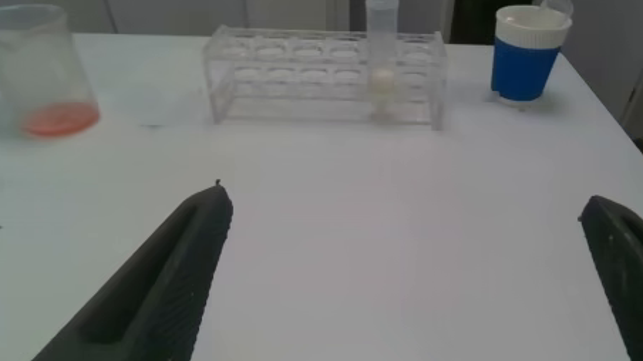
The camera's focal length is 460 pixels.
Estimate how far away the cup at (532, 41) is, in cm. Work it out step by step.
True size ≈ 10.3 cm
Endpoints: (527, 101), (535, 6)
Size in pixels = √((535 − 527)² + (101 − 6)²) = 95 px
Depth = focal length × true size / size in pixels = 460 × 10.3 / 95 = 49.9 cm
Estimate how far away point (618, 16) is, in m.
1.43
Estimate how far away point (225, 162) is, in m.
0.42
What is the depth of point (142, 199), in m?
0.38
